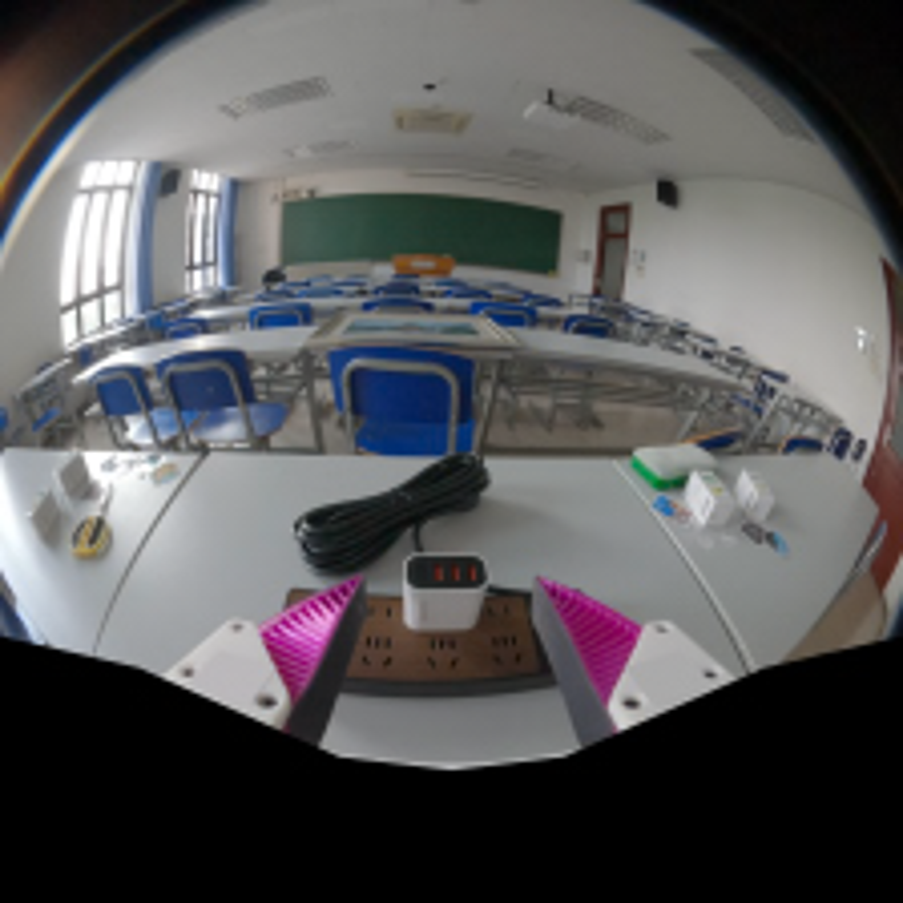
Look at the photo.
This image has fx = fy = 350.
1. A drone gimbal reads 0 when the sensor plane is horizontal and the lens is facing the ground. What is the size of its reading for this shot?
59°
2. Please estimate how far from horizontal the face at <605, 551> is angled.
0°
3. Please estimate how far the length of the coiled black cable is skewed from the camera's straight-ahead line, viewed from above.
47°
